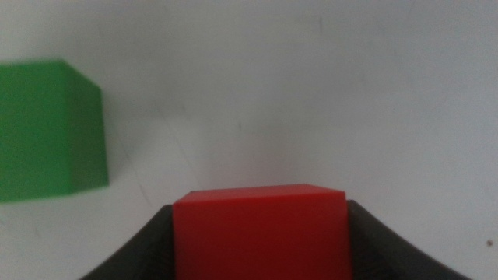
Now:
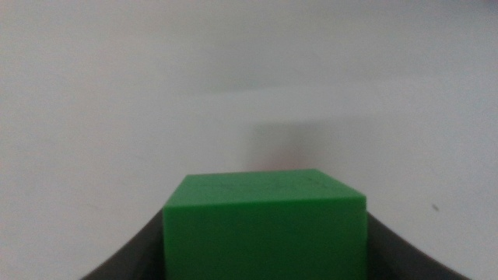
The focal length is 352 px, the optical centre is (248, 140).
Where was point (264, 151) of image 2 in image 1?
[241, 156]
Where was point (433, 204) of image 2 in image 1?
[476, 238]
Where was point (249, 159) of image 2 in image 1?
[219, 166]
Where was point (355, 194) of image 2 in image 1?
on the gripper
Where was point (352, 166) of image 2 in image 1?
[365, 180]
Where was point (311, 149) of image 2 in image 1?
[308, 156]
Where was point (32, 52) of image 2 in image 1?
out of view
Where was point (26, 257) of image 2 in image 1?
out of view
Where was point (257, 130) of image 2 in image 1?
[232, 126]
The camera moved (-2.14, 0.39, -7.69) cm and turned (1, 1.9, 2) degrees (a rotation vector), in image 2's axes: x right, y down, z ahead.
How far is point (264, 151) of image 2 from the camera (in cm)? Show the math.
Same point in image 1: (241, 156)
Lens distortion: small
With the camera's turn undone = (241, 156) rotated by (-1, -1.9, -2) degrees = (230, 163)
Disparity in x = 230 - 264 = -34 px
Pixels from centre = 230 - 248 = -18 px
Depth = (focal length * move right - pixels from centre * move ahead) / disparity = (352 * (-2.14) - (-18) * (-7.69)) / (-34) = (-753.28 - 138.42) / (-34) = -891.7 / (-34) = 26.2 cm
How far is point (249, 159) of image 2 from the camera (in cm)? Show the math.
Same point in image 1: (219, 166)
Lens distortion: small
With the camera's turn undone = (219, 166) rotated by (-1, -1.9, -2) degrees = (208, 173)
Disparity in x = 208 - 249 = -41 px
Pixels from centre = 208 - 248 = -40 px
Depth = (focal length * move right - pixels from centre * move ahead) / disparity = (352 * (-2.14) - (-40) * (-7.69)) / (-41) = (-753.28 - 307.6) / (-41) = -1060.88 / (-41) = 25.9 cm
